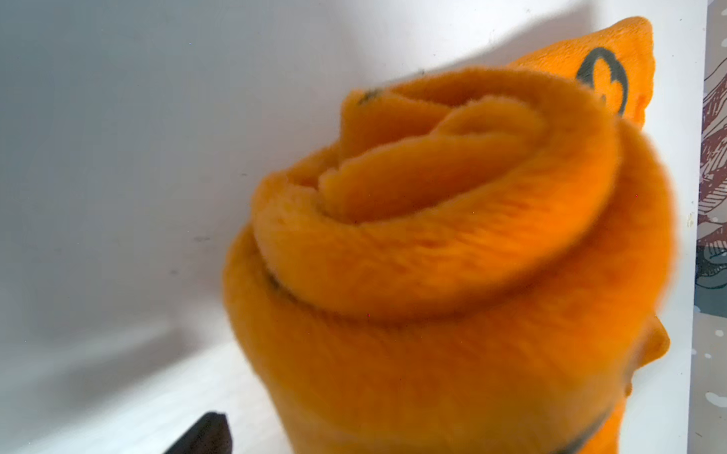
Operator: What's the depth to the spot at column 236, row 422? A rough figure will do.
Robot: About 121 millimeters.
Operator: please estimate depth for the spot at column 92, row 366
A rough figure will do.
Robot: About 99 millimeters.
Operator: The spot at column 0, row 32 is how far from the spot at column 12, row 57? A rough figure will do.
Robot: About 5 millimeters.
